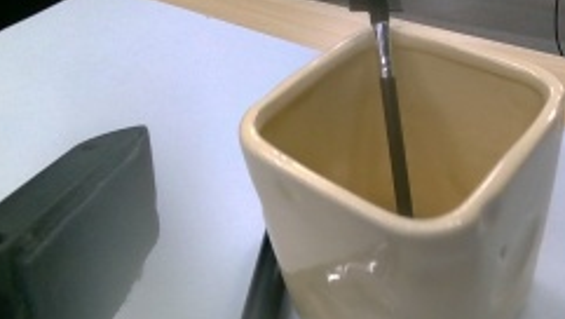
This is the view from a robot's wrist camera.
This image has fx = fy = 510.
### Report the depth value at the thin brow brush. (in m) No need to be exact.
approximately 0.18 m

### For this image, determine the depth of the spot at pixel (458, 57). (in m) No need to be exact.
approximately 0.17 m

### So how far away from us is the spot at pixel (455, 249) in this picture (m)? No need to be exact.
approximately 0.12 m

